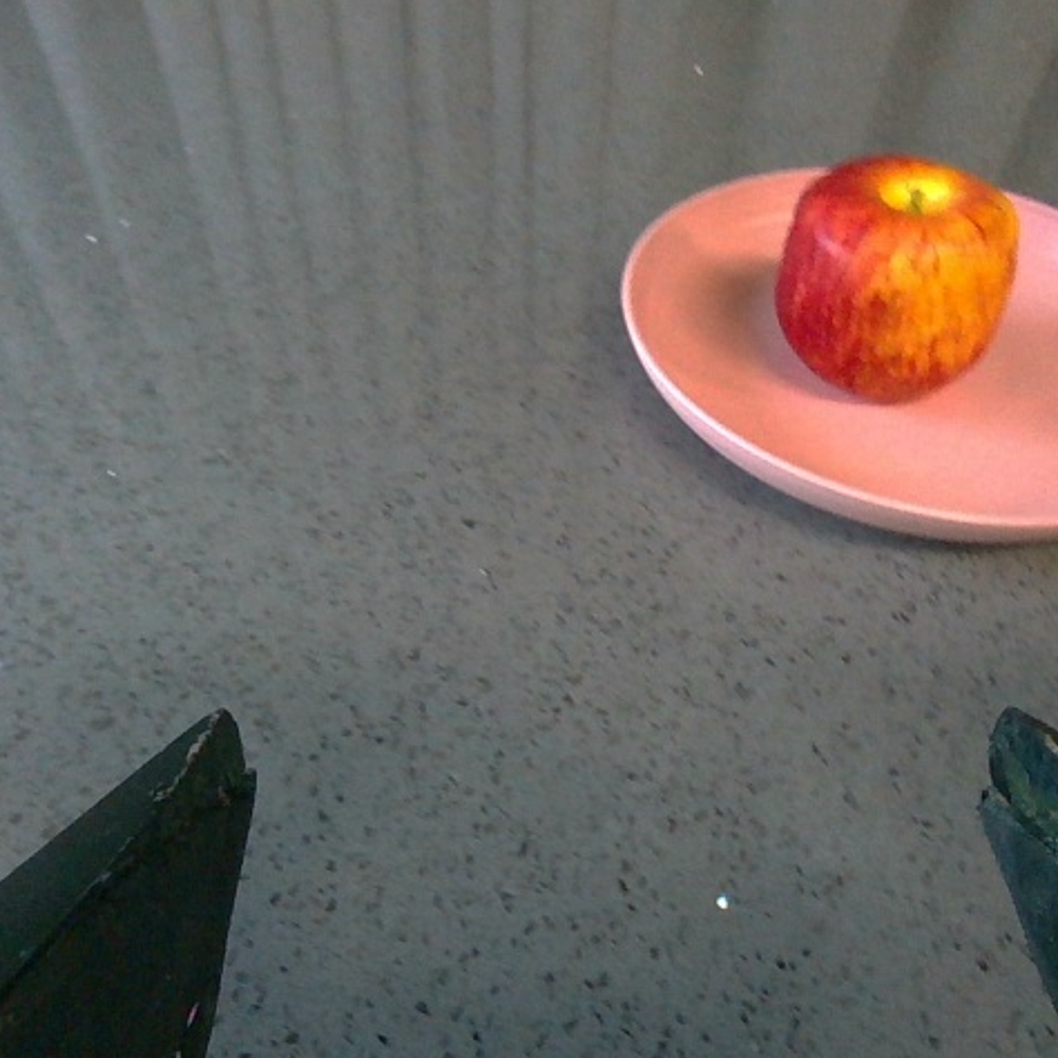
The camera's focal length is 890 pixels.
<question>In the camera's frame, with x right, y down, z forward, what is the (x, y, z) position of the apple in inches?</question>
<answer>(4.2, -3.2, 9.9)</answer>
